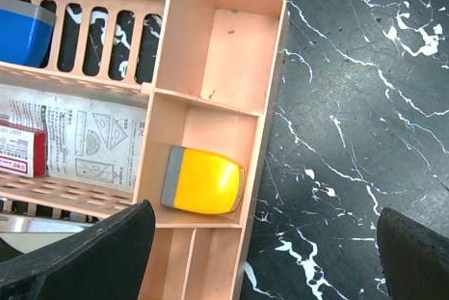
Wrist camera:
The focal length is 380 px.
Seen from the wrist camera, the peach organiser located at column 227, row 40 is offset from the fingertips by 3.1 cm to the left.
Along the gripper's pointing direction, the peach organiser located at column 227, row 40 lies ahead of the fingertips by 19.0 cm.
